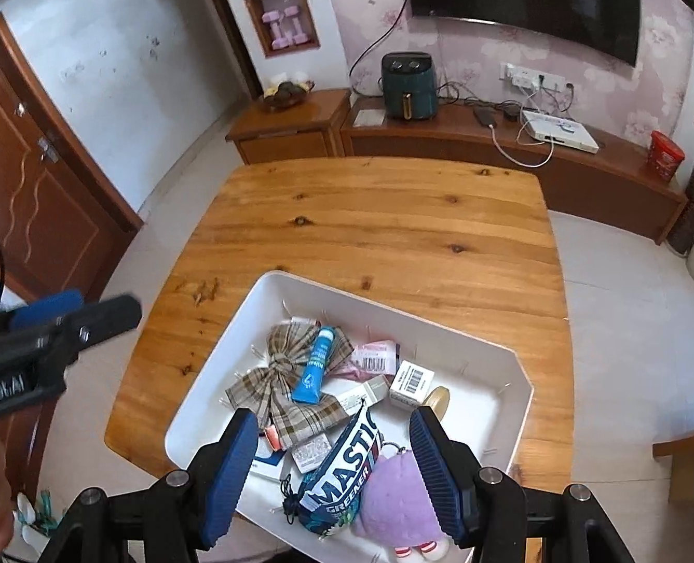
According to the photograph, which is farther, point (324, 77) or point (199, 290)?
point (324, 77)

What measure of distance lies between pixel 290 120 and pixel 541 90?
1261 millimetres

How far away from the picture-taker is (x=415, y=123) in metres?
1.315

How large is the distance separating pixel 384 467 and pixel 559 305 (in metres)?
0.313

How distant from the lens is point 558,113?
124.9 cm

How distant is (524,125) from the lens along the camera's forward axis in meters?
1.219

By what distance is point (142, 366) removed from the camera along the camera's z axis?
1.373 ft

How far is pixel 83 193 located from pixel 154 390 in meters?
1.895

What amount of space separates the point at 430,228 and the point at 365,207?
12.3cm

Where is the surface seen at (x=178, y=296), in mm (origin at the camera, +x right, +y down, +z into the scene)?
(-287, 20, 495)

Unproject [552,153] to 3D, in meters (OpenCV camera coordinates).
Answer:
(0.895, -0.594, 1.113)

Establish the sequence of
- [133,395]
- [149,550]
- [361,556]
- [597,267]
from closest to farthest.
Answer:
[149,550] → [361,556] → [133,395] → [597,267]

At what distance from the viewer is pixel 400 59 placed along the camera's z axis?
3.939ft

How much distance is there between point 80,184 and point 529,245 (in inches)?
88.74

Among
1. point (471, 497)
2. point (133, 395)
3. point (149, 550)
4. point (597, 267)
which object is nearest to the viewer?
point (149, 550)

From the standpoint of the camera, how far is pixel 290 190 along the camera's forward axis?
0.624 metres

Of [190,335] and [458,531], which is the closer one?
[458,531]

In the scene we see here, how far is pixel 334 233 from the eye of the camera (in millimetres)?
527

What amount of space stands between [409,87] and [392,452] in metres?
1.400

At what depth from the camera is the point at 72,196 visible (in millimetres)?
1386

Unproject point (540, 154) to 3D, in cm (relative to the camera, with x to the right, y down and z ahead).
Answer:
(84.7, -59.1, 115.0)

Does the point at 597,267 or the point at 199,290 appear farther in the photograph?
the point at 597,267

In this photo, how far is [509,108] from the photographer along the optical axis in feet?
4.240
